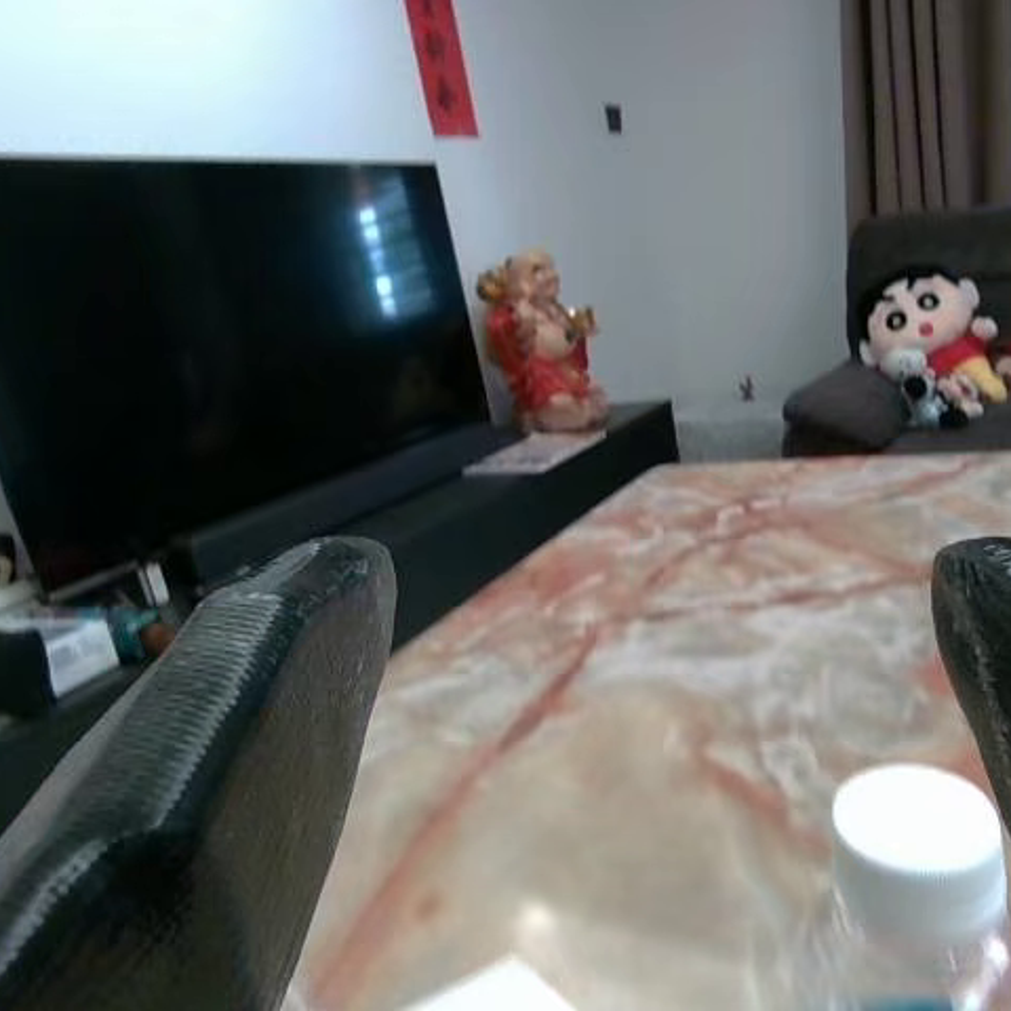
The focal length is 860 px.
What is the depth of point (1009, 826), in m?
0.090
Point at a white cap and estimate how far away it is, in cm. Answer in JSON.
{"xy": [921, 875], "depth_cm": 14.3}
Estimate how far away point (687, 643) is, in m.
0.526
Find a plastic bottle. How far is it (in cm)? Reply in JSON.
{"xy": [913, 936], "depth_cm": 14.7}
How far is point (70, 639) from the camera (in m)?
1.013
